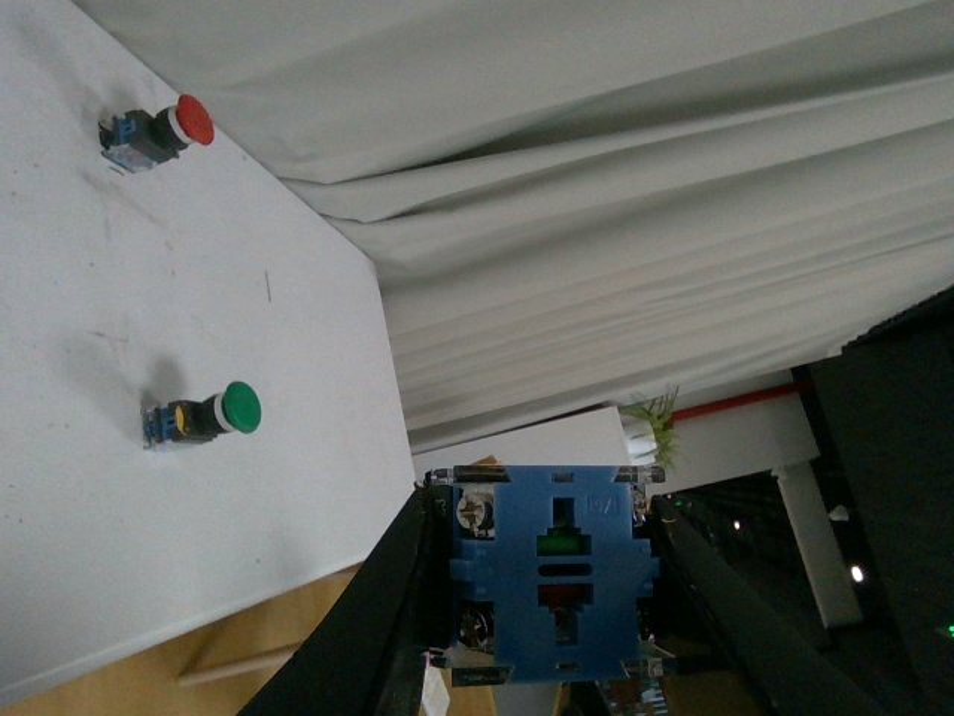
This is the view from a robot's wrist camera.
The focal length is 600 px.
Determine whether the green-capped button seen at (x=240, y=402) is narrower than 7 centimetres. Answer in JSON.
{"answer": true}
